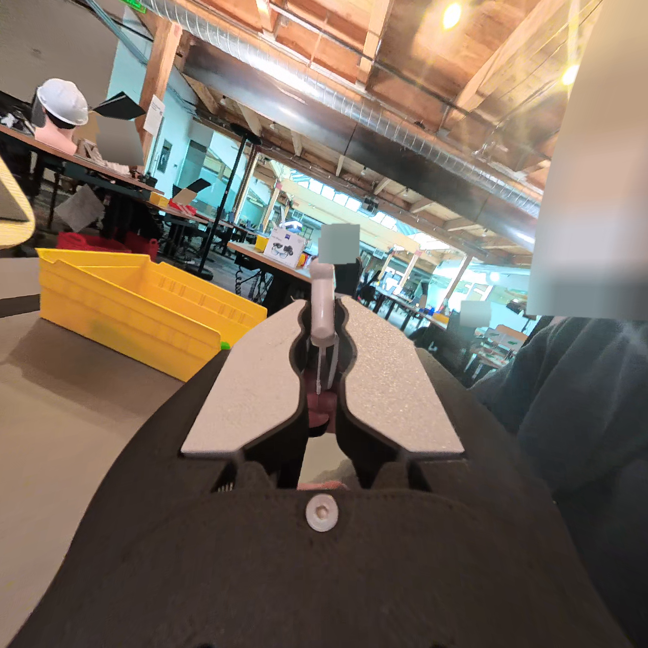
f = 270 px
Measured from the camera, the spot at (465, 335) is 2526 mm away.
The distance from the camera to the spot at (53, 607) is 42 mm.
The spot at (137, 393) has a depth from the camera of 346 mm.
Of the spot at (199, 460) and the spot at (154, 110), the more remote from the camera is the spot at (154, 110).
